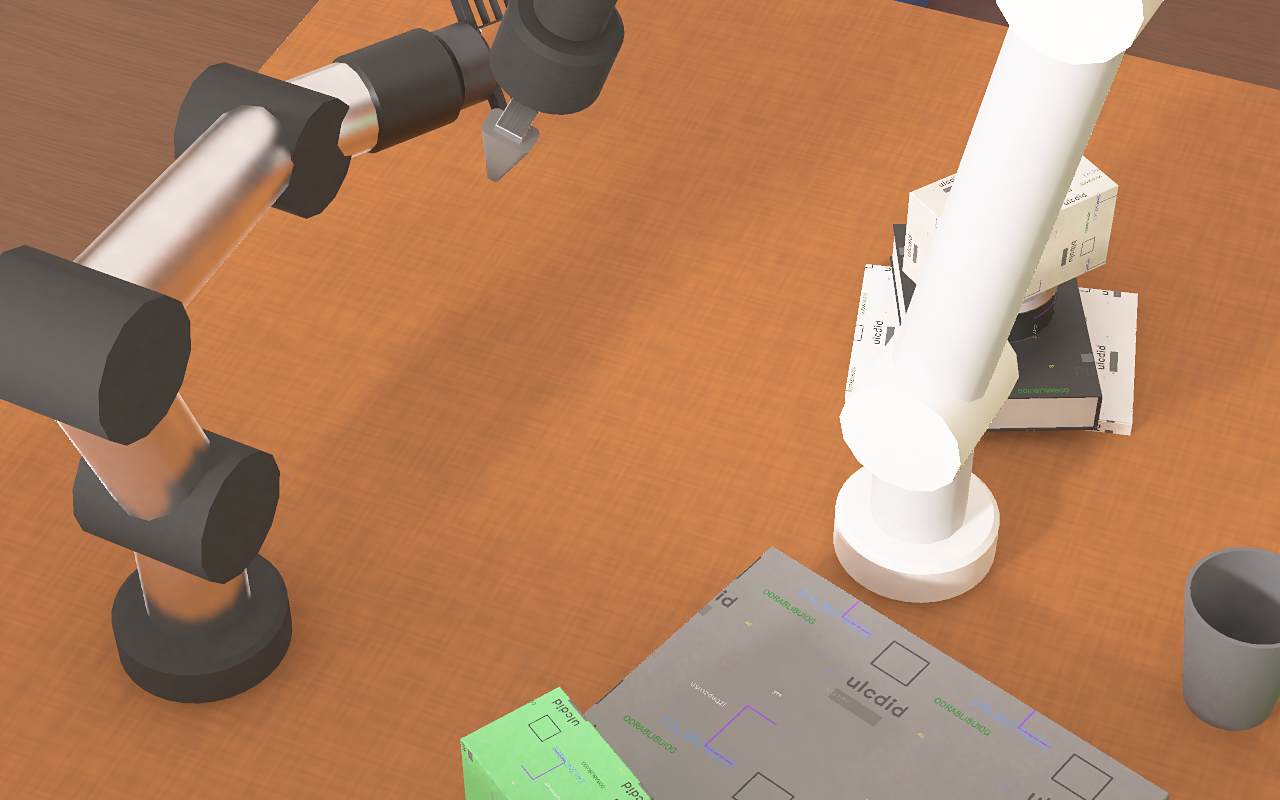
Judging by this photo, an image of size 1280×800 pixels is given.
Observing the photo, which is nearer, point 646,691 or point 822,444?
point 646,691

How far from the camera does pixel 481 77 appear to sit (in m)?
1.733

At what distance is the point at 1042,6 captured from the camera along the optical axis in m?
1.249

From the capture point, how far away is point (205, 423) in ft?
5.611

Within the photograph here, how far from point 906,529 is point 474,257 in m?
0.432

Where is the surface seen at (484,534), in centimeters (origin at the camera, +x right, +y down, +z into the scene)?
(-10.2, 8.8, 163.5)

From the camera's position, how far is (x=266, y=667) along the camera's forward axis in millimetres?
1539

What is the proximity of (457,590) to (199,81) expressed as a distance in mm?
383

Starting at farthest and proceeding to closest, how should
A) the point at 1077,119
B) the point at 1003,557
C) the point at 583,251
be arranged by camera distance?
the point at 583,251 > the point at 1003,557 > the point at 1077,119

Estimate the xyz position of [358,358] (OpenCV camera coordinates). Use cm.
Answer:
(-19.9, -2.9, 175.6)

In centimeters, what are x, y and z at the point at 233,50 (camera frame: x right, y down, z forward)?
(-49.4, -42.4, 302.1)

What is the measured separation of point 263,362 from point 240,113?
8.11 inches

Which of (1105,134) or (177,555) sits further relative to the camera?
(1105,134)

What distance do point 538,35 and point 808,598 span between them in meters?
0.377

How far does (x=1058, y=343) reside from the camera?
170.2 cm

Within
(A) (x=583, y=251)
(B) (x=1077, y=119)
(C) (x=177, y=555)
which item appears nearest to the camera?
(B) (x=1077, y=119)

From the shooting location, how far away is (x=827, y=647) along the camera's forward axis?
4.895ft

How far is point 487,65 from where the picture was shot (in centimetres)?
173.4

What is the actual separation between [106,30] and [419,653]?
66.52 inches

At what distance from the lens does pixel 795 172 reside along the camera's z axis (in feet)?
6.239

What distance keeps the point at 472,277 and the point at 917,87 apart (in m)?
0.410

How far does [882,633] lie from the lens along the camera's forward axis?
1500 millimetres

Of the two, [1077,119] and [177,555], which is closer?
[1077,119]
